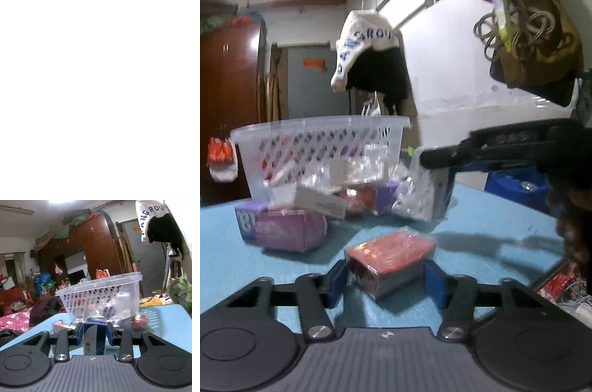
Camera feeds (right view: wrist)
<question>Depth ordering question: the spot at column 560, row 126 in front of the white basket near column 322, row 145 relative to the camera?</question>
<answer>yes</answer>
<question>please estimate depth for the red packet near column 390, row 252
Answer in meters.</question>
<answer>Somewhere near 0.145 meters.</answer>
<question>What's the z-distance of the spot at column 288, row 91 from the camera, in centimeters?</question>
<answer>The camera is 220.3 centimeters from the spot at column 288, row 91.</answer>
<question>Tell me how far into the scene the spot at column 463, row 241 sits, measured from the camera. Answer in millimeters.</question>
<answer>I'd estimate 221 millimeters.</answer>
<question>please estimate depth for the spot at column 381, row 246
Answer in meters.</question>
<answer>It's about 0.152 meters away.</answer>
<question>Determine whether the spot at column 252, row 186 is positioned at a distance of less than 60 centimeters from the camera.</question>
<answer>yes</answer>
